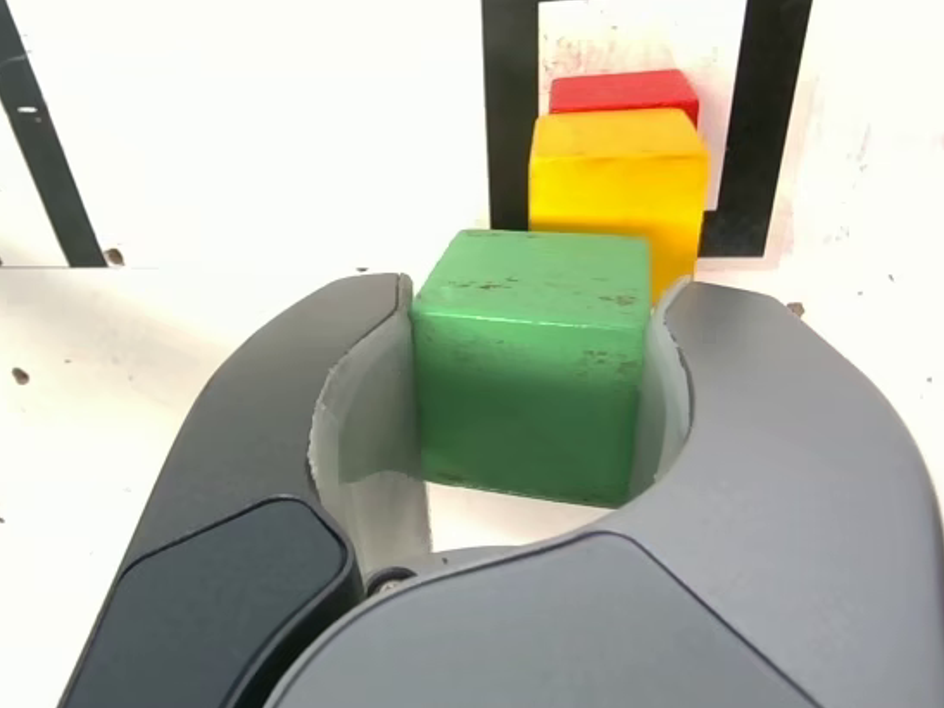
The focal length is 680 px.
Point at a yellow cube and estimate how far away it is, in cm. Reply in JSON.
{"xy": [611, 171], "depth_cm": 15.5}
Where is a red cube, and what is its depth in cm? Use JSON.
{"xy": [656, 88], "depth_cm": 19.4}
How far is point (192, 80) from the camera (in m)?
0.245
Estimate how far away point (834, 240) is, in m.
0.235
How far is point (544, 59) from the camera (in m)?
0.221
